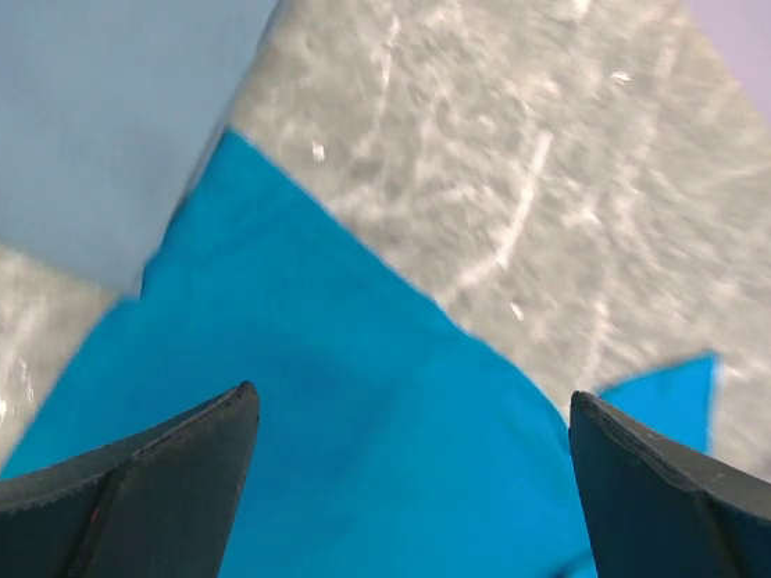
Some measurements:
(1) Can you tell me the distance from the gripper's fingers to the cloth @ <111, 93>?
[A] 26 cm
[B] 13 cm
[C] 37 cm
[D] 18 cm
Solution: [D]
